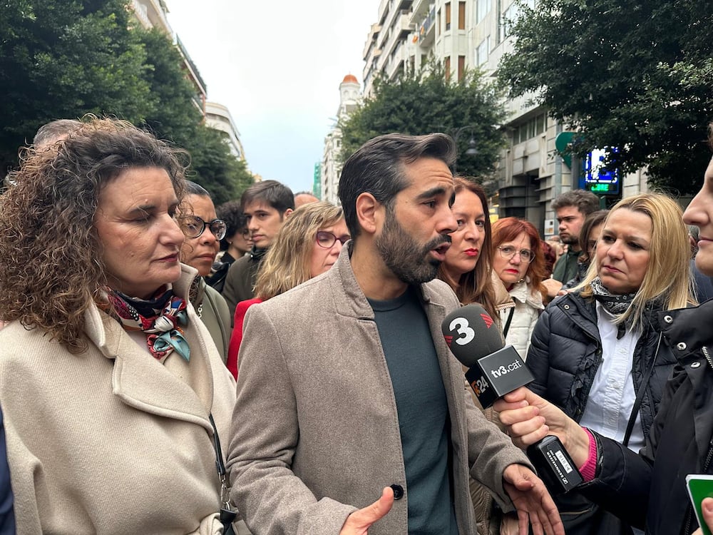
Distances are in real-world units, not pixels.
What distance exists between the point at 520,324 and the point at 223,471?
2.70 meters

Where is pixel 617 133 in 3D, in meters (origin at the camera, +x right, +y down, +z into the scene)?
(5.61, -2.89, 11.97)

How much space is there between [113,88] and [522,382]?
15303 millimetres

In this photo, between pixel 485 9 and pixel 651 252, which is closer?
pixel 651 252

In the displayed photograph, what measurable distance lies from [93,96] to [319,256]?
1352 centimetres

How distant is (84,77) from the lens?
1384 centimetres

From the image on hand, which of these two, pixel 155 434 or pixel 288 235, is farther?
pixel 288 235

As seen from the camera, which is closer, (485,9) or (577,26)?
(577,26)

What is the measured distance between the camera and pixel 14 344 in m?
1.66

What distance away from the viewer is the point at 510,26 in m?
15.3

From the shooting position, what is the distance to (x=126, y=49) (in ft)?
56.9

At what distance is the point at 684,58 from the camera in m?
10.6

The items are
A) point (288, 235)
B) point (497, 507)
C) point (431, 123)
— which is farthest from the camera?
point (431, 123)

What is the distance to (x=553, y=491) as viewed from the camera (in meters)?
1.87

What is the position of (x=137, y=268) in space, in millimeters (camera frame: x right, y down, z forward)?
(-762, 4, 1936)

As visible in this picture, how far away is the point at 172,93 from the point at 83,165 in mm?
23452

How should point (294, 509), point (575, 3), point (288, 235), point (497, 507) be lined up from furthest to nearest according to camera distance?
1. point (575, 3)
2. point (288, 235)
3. point (497, 507)
4. point (294, 509)

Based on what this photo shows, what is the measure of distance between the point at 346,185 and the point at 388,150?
219mm

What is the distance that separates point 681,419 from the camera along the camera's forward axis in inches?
71.6

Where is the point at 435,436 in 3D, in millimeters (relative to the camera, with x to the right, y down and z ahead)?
(279, 594, 1953)

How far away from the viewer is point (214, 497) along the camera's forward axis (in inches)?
73.0

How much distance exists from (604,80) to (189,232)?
11767 millimetres

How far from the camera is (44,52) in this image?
13344 mm
